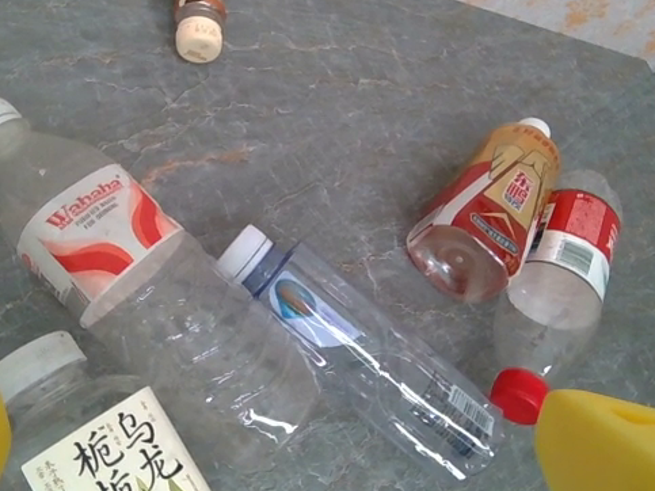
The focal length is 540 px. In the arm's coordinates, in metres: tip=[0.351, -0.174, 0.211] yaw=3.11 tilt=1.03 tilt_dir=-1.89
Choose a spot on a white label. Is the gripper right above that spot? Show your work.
White label: at (122, 479)
Going straight down, the gripper lands at: (120, 473)
Gap right in the image ≈ 0.001 m
Gap up in the image ≈ -0.002 m
Image right, in the arm's axes = (cos(yaw), sin(yaw)) = (cos(3.11), sin(3.11)) = (-1.000, 0.032)
Image up, in the arm's axes = (-sin(yaw), cos(yaw)) = (-0.032, -1.000)
Move = gap right * image right + gap up * image up = 0.001 * (-1.000, 0.032) + (-0.002) * (-0.032, -1.000) = (-0.001, 0.002) m
Target = tip + move = (0.351, -0.174) + (-0.001, 0.002) = (0.350, -0.172) m
Distance to move = sqrt((-0.001)^2 + 0.002^2) = 0.002 m
Lined up (within 0.02 m)? 0.002 < 0.02, so yes
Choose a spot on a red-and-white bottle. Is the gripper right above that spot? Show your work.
Red-and-white bottle: at (549, 309)
Going straight down, the gripper lands at: (120, 473)
Gap right in the image ≈ 0.267 m
Gap up in the image ≈ 0.103 m
Image right, in the arm's axes = (cos(yaw), sin(yaw)) = (cos(3.11), sin(3.11)) = (-1.000, 0.032)
Image up, in the arm's axes = (-sin(yaw), cos(yaw)) = (-0.032, -1.000)
Move = gap right * image right + gap up * image up = 0.267 * (-1.000, 0.032) + 0.103 * (-0.032, -1.000) = (-0.270, -0.094) m
Target = tip + move = (0.351, -0.174) + (-0.270, -0.094) = (0.081, -0.268) m
Distance to move = sqrt((-0.270)^2 + (-0.094)^2) = 0.286 m
Lined up (within 0.02 m)? 0.286 >= 0.02, so no
